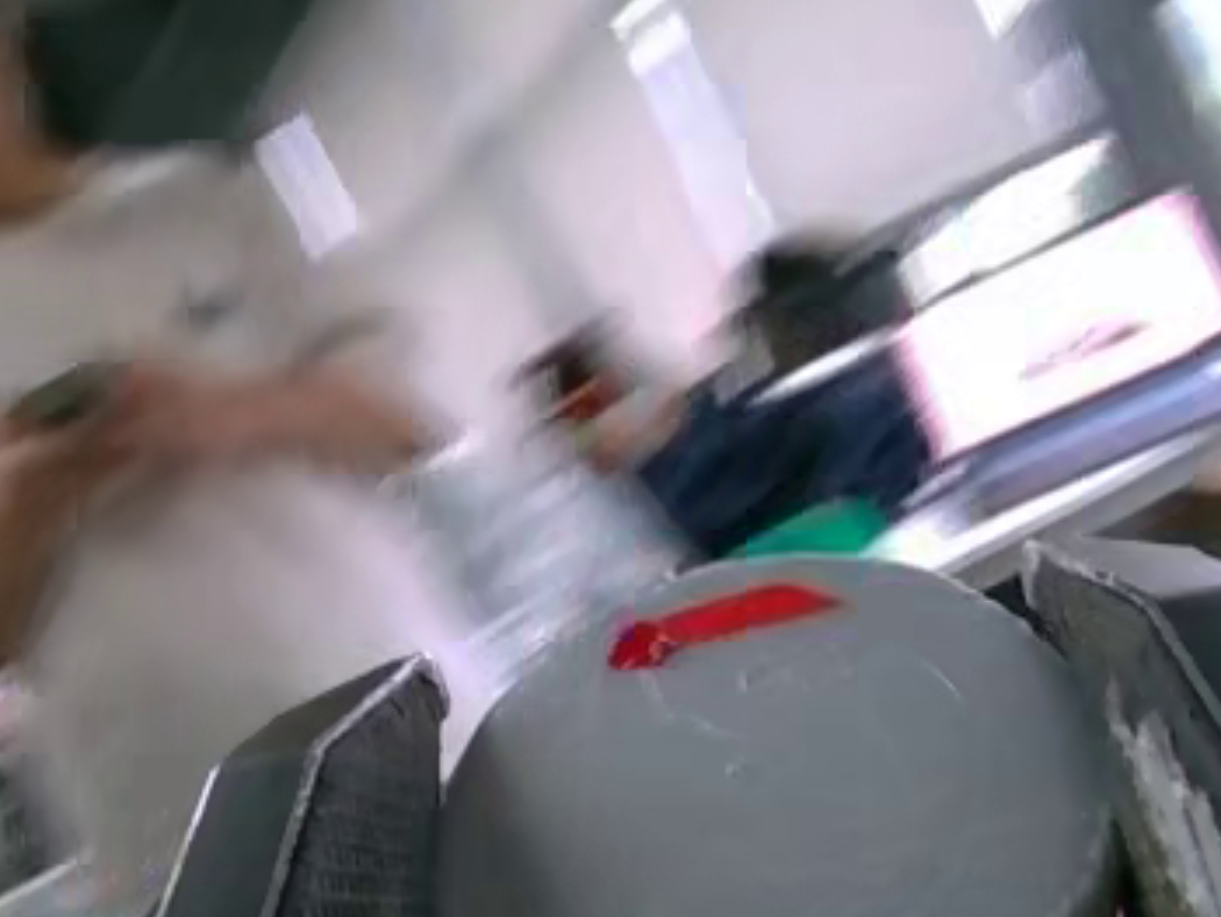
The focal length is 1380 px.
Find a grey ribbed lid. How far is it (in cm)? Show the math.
Pixel: (779, 890)
Edge pixels: (441, 876), (1111, 876)
Apparent span = 1111 - 441 = 670 px
Actual span ≈ 4.3 cm
Distance from the camera = focal length · actual span / apparent span = 1380 · 4.3 / 670 = 8.9 cm
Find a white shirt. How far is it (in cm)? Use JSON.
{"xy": [228, 594], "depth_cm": 104.8}
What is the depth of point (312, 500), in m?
1.108
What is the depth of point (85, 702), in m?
1.031
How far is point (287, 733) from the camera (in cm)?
8.8
